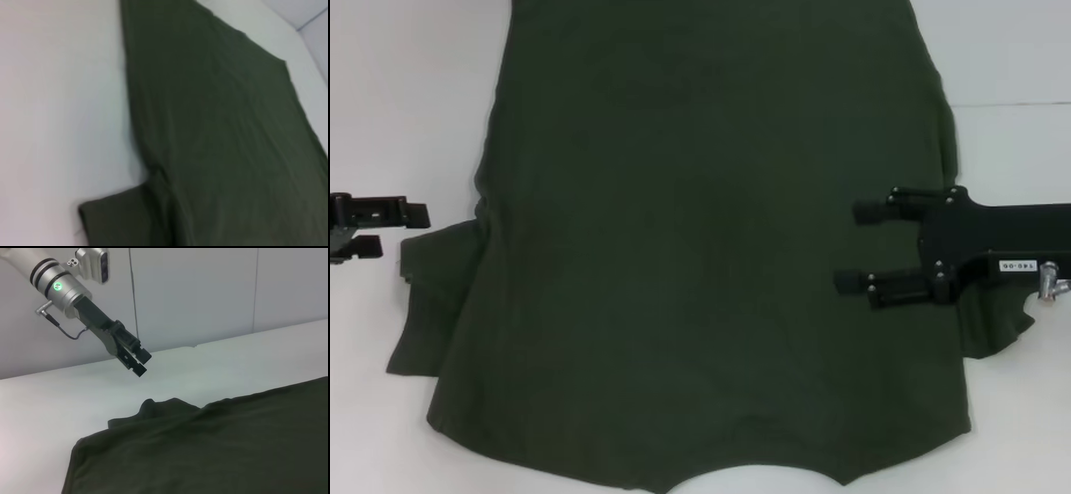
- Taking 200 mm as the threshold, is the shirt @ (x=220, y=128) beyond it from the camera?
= yes
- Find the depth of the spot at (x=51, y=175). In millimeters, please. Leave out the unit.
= 254
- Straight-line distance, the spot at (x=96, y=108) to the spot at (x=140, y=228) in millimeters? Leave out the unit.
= 127
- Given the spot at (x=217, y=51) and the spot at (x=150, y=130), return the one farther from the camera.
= spot at (x=217, y=51)
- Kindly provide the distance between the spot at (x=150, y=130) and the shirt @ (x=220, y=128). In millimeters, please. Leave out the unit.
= 144
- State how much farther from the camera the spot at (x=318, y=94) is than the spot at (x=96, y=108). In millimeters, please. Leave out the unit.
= 585
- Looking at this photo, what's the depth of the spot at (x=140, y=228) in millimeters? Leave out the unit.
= 282
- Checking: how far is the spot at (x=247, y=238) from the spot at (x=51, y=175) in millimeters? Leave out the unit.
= 242
